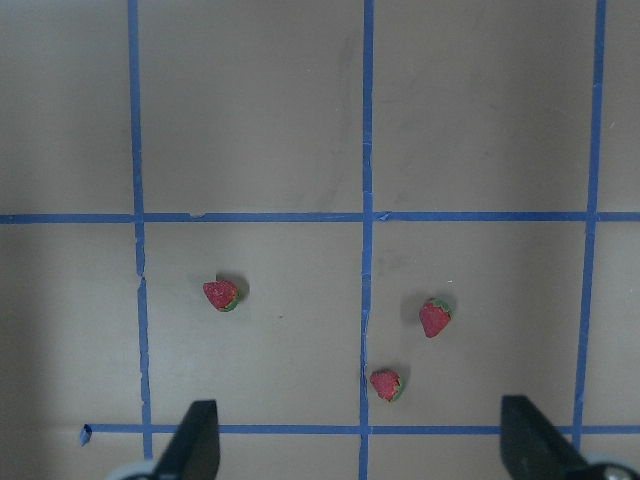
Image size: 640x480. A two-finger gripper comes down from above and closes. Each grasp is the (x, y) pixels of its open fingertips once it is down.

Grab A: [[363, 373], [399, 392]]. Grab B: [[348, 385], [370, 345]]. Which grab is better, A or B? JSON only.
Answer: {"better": "A", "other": "misses"}

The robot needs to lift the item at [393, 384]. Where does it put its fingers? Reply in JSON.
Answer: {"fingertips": [[362, 385], [406, 372]]}

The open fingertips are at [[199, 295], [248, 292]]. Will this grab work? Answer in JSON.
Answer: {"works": true}

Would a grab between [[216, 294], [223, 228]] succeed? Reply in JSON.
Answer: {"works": false, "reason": "finger_hits_object"}

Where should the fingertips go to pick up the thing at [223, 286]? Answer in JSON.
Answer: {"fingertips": [[202, 273], [243, 313]]}

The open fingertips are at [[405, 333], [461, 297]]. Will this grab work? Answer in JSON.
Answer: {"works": true}

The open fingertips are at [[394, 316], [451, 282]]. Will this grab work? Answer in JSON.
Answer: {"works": false, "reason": "slips"}

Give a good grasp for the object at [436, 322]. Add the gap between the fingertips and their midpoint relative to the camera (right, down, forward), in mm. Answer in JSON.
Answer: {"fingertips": [[414, 298], [447, 328]], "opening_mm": 49, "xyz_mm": [117, 77, 498]}

